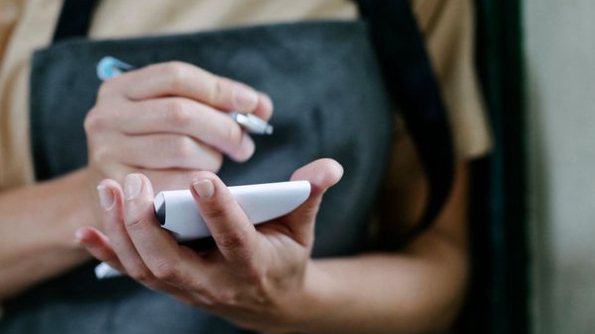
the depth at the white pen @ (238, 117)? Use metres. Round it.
Somewhere near 0.74m.
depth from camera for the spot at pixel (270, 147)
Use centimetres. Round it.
About 82cm from the camera.
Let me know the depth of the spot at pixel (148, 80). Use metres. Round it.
Looks like 0.72m.
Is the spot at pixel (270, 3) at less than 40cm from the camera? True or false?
False
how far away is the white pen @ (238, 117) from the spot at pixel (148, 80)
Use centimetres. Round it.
approx 6cm
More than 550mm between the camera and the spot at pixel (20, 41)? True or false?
True
